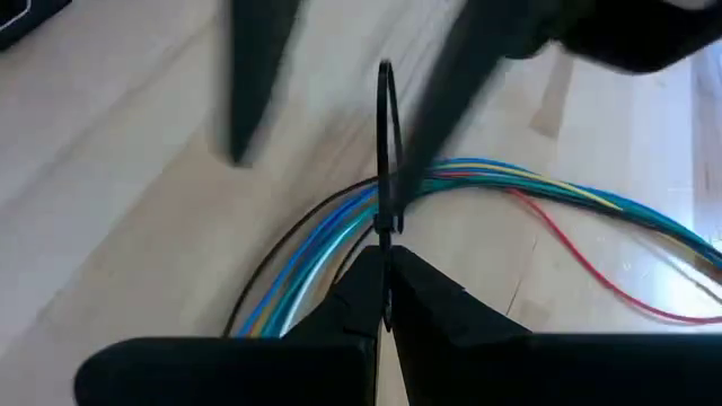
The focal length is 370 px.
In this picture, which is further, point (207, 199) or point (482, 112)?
point (482, 112)

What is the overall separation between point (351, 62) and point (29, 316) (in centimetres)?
19.9

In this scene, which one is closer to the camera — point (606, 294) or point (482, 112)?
point (606, 294)

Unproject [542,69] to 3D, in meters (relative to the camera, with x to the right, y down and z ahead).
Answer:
(0.124, -0.092, 0.249)

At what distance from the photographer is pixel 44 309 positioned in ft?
0.47

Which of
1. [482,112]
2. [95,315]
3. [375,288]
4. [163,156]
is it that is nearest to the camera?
[375,288]

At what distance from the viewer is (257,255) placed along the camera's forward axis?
0.17 m

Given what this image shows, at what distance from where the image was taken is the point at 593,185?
21.3 cm

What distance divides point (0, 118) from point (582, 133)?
31.7cm

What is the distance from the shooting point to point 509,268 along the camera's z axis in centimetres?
18.2

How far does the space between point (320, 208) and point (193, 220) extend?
0.06 metres

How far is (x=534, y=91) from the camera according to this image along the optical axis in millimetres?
239

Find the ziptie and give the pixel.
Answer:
(387, 169)

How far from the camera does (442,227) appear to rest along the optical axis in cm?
18.6

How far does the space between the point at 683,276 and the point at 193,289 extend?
252mm

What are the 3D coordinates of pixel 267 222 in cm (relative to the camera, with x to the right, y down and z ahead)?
(-4.5, 0.9, 17.5)

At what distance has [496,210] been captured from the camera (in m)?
0.20

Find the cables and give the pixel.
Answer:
(337, 230)

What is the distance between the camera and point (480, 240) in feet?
0.61
